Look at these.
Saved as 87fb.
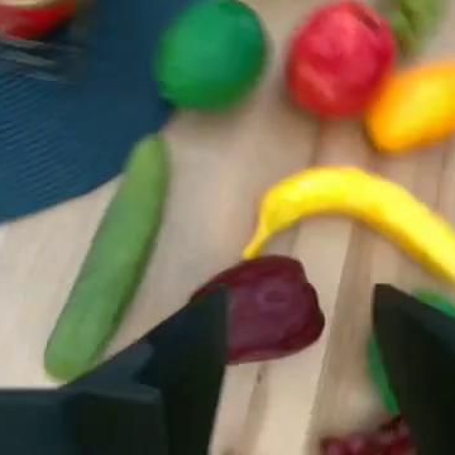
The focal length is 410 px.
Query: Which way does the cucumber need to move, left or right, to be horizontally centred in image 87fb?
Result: right
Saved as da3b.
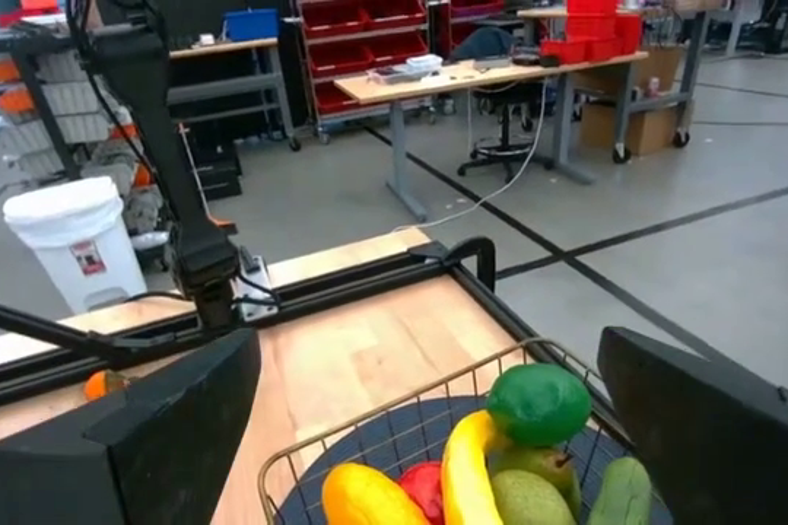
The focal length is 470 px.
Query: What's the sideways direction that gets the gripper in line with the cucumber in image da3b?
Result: right
